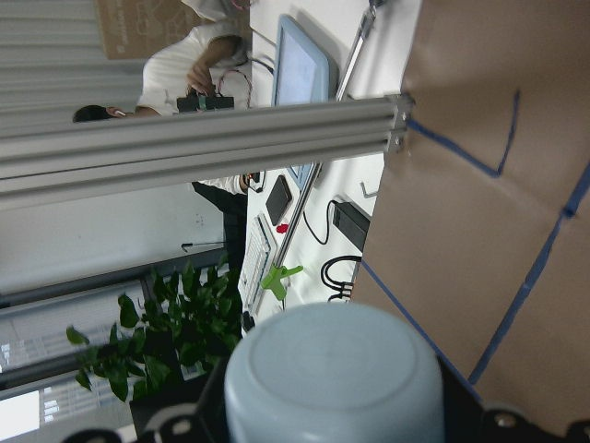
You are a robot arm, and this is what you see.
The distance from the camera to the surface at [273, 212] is 1163 mm.
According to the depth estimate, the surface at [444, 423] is 130 mm from the camera.
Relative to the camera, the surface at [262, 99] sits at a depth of 1106 mm.
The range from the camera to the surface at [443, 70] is 456 mm.
